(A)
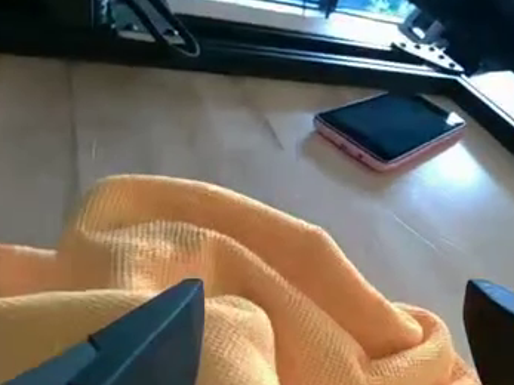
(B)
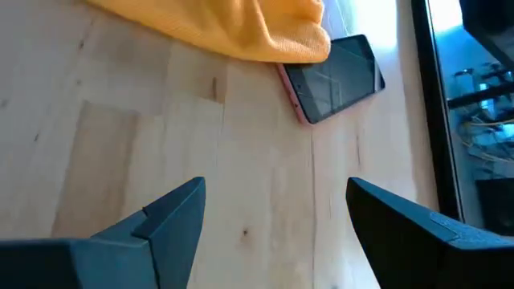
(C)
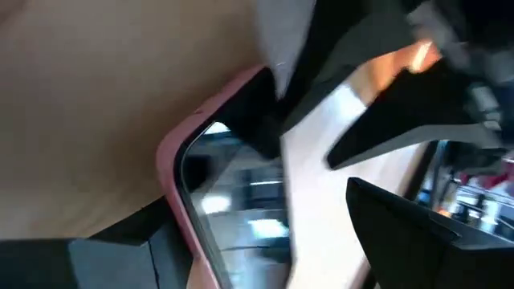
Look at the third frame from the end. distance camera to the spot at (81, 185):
25.2 centimetres
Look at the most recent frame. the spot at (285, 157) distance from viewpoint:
15.3 centimetres
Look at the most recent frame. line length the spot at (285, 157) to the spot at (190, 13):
9.2 centimetres
